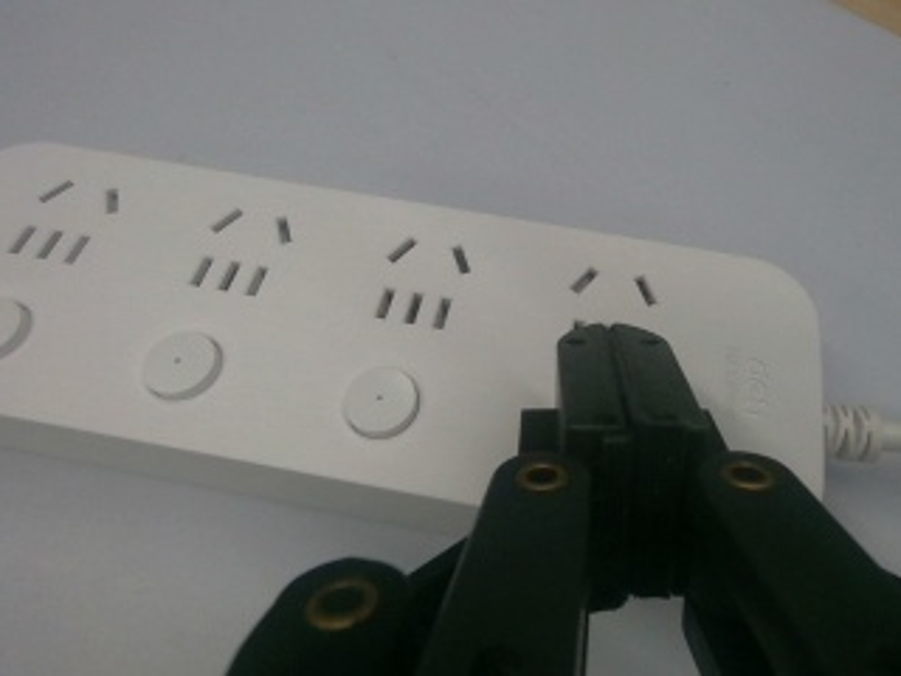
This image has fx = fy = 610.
Width across the round button at <384, 392>, please. Measure in centimeters. Tell me briefly.
roughly 1.4 cm
